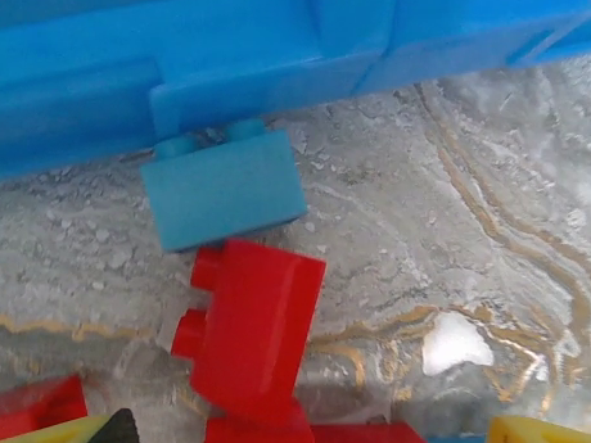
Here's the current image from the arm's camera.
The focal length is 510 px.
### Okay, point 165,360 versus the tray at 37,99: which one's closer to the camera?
tray at 37,99

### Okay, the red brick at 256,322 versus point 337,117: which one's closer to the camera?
red brick at 256,322

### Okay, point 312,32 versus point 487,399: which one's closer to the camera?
point 312,32

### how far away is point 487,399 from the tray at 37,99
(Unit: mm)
136

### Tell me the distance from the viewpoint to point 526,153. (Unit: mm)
150

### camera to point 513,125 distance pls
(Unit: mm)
150

